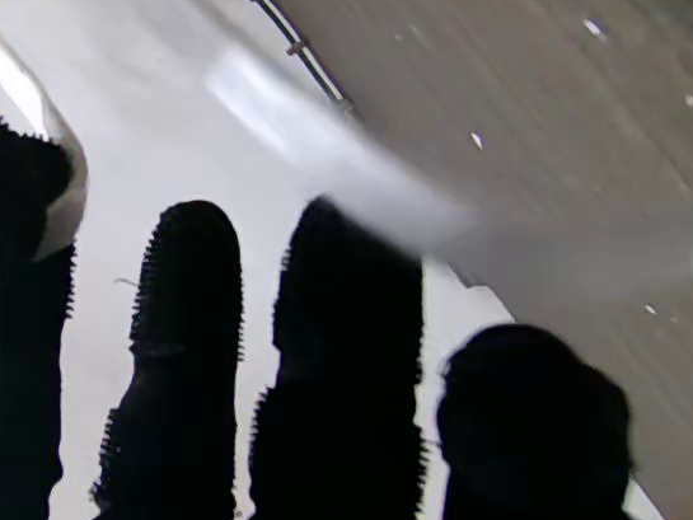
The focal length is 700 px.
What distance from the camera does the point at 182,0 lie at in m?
0.45

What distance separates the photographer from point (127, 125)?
0.44m

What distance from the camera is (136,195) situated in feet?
1.45

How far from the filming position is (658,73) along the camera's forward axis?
0.14 meters

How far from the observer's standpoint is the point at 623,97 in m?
0.16

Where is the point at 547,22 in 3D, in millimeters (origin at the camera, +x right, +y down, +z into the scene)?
(40, -51, 164)

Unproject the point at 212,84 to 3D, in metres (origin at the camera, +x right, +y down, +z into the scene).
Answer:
(-0.087, -0.116, 0.452)

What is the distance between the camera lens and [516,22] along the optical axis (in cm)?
17.6

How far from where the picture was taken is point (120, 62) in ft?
1.45

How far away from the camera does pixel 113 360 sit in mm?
436

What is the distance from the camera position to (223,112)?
1.488ft
